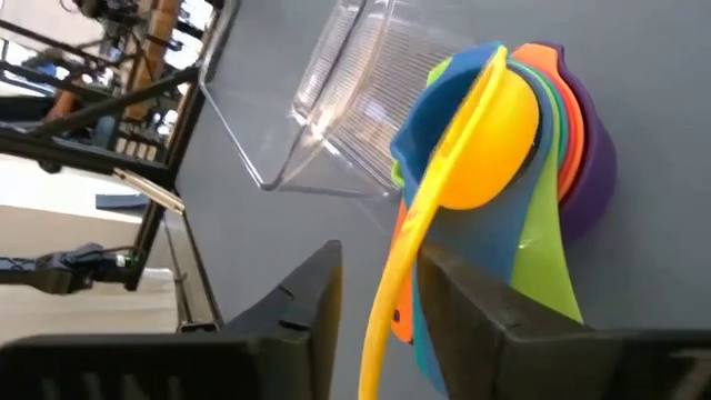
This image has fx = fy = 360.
Input: I need to know: is the spot at (284, 59) nearer the camera than the spot at (424, 20) is?
Output: No.
Input: For the spot at (41, 21) and the spot at (120, 175), which is farther from the camera?
Output: The spot at (41, 21).
Input: how far away is the spot at (392, 335) from the camera in this shot
Output: 26 cm.
Input: what depth is the spot at (564, 307) at
Output: 13 cm.
Input: Would you say the spot at (86, 168) lies more than 100 cm from where the camera is?
Output: No.
Input: The spot at (41, 21) to the spot at (564, 307), how far?
Output: 292 cm.
